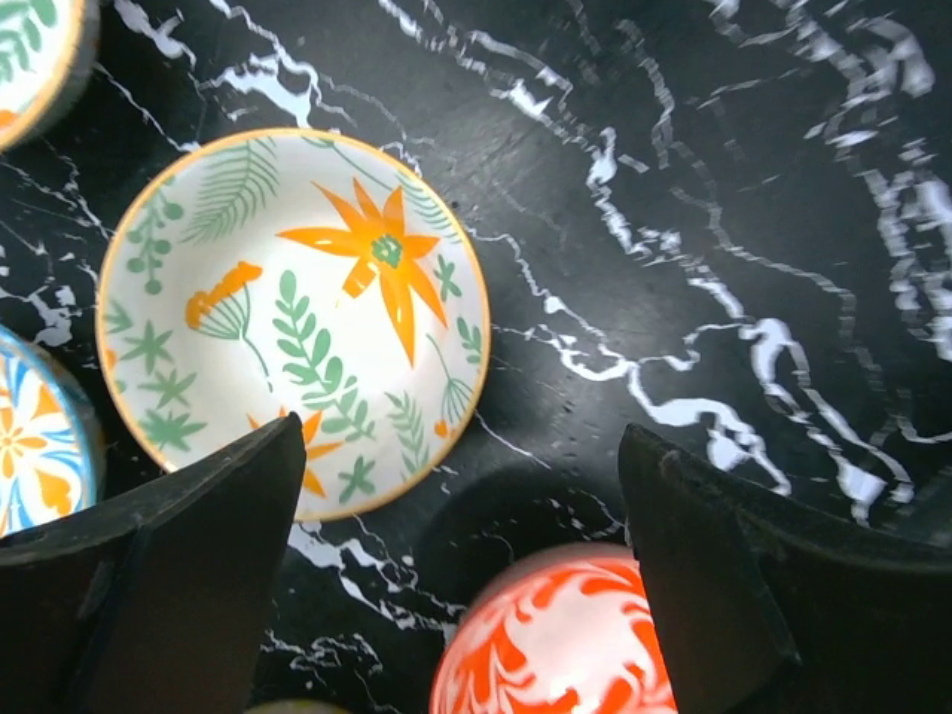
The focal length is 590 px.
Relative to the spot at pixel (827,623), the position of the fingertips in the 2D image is higher.
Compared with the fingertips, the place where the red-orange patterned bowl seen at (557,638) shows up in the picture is lower.
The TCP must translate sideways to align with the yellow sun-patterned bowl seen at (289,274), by 6 cm left.
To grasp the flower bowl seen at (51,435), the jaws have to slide left.
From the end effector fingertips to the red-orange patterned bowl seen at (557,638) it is 13 cm.
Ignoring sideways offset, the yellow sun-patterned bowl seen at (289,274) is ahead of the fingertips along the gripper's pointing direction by 8 cm.
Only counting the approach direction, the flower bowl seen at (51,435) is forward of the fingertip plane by 4 cm.
